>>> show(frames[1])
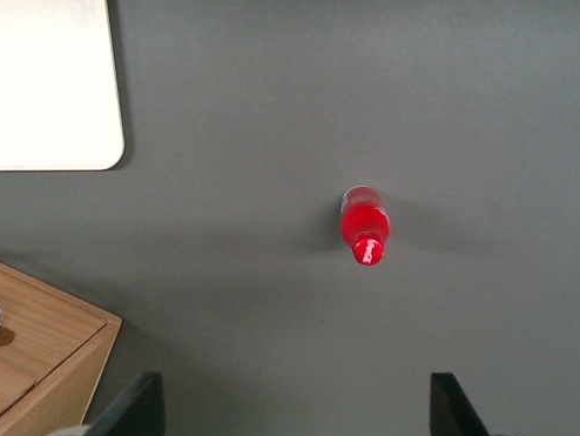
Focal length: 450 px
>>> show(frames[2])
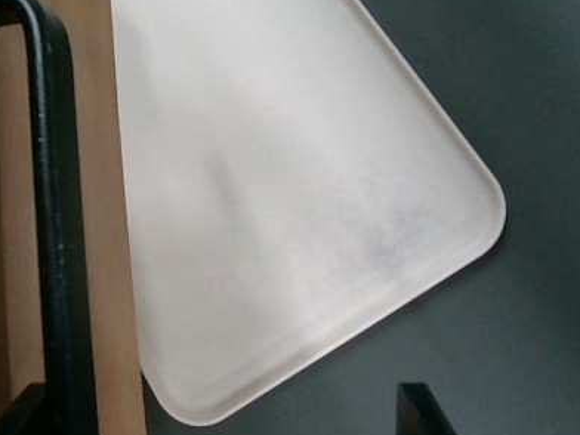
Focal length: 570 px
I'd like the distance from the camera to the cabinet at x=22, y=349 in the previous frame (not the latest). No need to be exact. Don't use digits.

fifty-three centimetres

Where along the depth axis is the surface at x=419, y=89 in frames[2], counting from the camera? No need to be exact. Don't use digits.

thirty-eight centimetres

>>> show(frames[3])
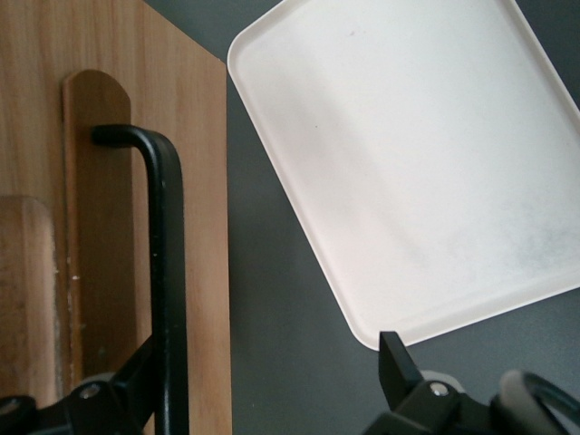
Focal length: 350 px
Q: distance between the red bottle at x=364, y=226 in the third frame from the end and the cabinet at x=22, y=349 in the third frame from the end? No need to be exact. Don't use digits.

forty-two centimetres

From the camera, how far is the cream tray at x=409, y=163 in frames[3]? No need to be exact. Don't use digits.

thirty-five centimetres

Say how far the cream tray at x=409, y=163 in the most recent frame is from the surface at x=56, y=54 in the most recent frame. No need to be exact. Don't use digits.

thirty centimetres

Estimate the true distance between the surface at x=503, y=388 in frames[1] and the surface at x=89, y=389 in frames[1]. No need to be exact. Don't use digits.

sixty centimetres

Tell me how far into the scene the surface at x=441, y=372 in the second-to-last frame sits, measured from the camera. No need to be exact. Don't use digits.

thirty-seven centimetres

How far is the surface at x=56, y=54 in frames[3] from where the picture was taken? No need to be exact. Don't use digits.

thirteen centimetres

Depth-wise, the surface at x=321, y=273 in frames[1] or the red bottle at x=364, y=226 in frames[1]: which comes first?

the red bottle at x=364, y=226 in frames[1]

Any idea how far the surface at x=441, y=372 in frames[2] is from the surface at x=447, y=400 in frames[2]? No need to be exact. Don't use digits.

two centimetres

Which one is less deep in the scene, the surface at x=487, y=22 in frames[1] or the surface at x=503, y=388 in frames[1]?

the surface at x=487, y=22 in frames[1]

